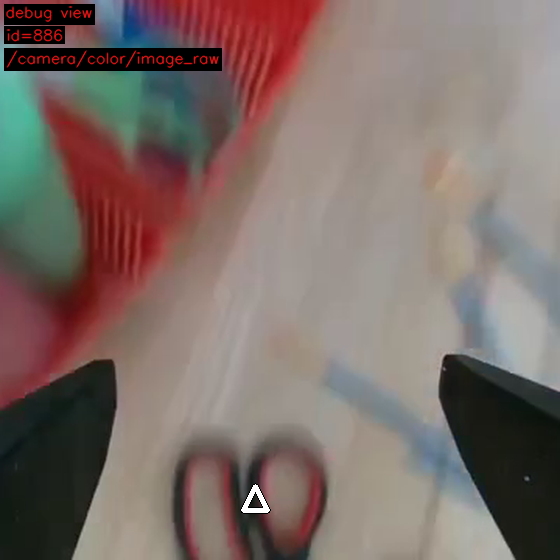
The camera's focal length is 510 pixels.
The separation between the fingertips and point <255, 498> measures 16.3cm.
